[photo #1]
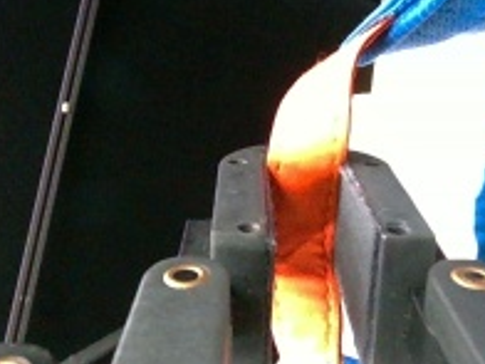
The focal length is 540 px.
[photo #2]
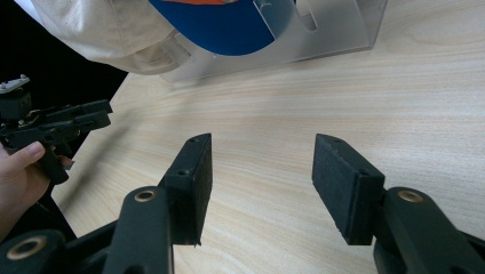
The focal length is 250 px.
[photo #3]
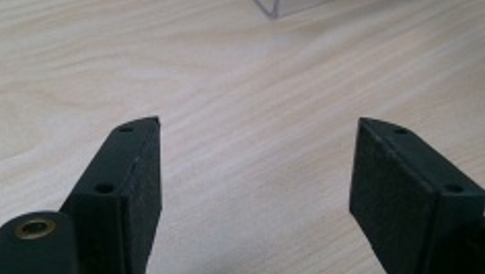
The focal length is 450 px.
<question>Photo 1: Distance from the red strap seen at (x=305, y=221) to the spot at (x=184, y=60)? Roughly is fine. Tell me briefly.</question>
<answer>It's about 130 centimetres.</answer>
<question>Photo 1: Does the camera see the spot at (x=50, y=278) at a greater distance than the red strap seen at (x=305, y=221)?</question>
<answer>yes</answer>
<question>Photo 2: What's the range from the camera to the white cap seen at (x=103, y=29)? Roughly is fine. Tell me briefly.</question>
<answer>Roughly 22 centimetres.</answer>
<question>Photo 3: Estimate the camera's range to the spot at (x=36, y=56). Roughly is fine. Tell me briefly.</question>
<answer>Roughly 17 centimetres from the viewpoint.</answer>
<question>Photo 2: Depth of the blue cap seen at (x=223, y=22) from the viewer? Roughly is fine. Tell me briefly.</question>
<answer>I'd say 20 centimetres.</answer>
